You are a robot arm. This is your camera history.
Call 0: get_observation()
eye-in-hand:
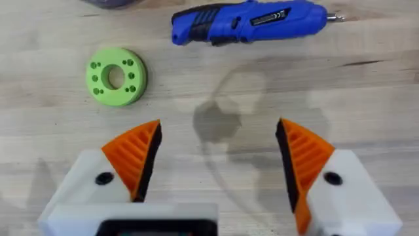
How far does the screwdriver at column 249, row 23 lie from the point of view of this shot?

Looks like 12.1 inches.

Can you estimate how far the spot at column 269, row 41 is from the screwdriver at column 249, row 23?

About 2.1 inches.

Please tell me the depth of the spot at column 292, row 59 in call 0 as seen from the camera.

It's 13.6 inches away.

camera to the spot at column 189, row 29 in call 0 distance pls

I'd estimate 12.7 inches.

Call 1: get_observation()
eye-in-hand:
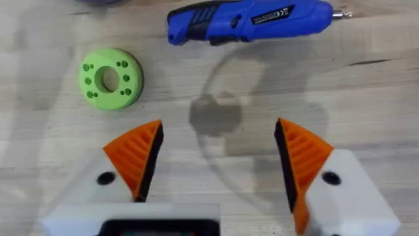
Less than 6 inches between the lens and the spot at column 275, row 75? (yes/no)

no

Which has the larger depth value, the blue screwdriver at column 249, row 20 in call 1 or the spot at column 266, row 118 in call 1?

The spot at column 266, row 118 in call 1 is the more distant one.

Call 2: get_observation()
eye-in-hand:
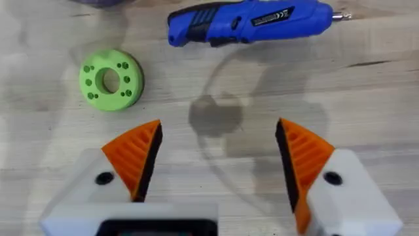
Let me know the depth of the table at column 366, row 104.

Its depth is about 12.9 inches.

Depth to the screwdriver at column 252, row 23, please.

Estimated at 11.4 inches.

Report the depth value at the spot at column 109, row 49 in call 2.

13.9 inches.

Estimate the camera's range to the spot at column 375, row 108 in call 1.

Estimated at 12.9 inches.

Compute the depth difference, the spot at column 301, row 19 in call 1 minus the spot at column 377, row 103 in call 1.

About -1.8 inches.

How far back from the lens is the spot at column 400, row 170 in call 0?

About 13.5 inches from the camera.

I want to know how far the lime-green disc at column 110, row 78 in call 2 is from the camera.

14.1 inches.

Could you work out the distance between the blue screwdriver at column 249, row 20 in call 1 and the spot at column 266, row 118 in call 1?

About 5.3 inches.

